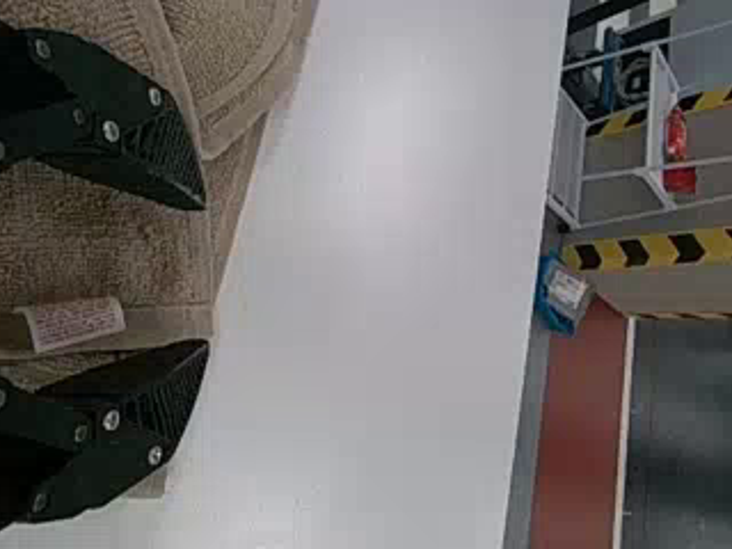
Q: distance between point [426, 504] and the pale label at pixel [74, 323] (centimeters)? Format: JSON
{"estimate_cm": 23.2}
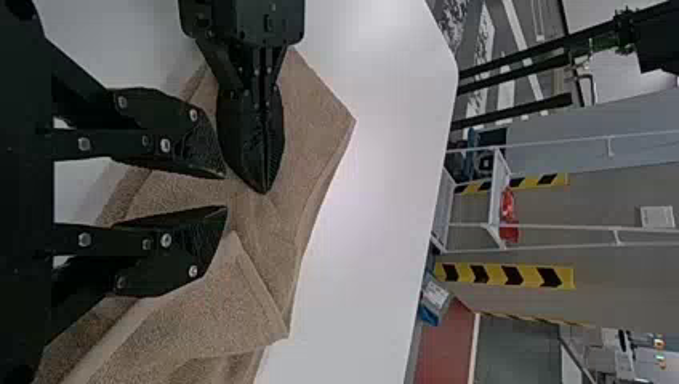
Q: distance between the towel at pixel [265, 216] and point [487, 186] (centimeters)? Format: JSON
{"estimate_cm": 236.0}
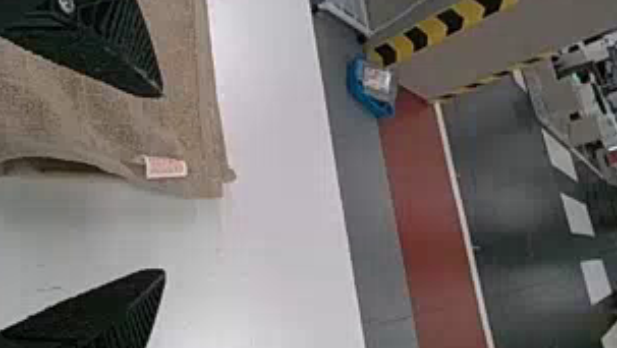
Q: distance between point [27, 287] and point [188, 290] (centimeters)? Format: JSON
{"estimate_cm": 9.6}
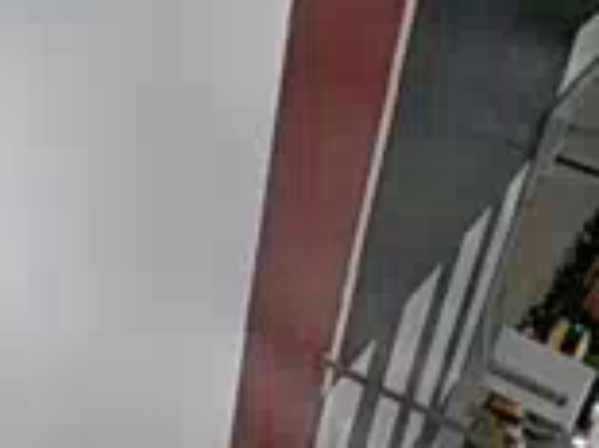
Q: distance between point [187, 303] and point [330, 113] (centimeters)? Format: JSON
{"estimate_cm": 230.2}
